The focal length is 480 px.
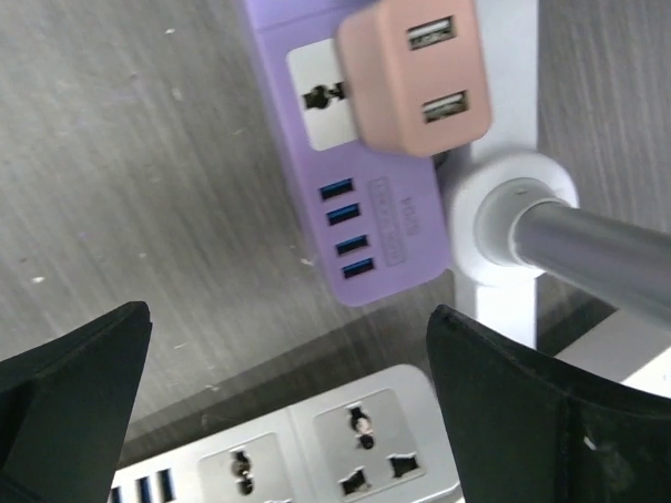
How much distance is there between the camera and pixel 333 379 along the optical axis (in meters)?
0.225

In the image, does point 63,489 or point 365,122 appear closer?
point 63,489

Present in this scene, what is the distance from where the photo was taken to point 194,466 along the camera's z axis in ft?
0.606

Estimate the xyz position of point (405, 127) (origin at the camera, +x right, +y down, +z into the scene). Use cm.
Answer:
(1.7, -3.1, 12.1)

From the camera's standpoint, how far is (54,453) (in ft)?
0.287

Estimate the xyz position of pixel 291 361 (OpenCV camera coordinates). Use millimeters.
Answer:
(-20, 50, 216)

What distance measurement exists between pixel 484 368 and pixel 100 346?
0.285ft

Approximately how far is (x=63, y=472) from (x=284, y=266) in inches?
4.82

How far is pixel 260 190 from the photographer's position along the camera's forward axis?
19.0cm

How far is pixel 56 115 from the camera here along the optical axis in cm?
16.3

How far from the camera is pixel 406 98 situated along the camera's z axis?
11.9cm

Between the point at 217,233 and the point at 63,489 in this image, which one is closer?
the point at 63,489

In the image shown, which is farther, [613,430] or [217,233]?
[217,233]

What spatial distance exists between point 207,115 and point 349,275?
80 millimetres

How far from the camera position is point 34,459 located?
0.080 meters

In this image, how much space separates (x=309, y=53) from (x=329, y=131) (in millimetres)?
25

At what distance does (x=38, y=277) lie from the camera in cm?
17.7
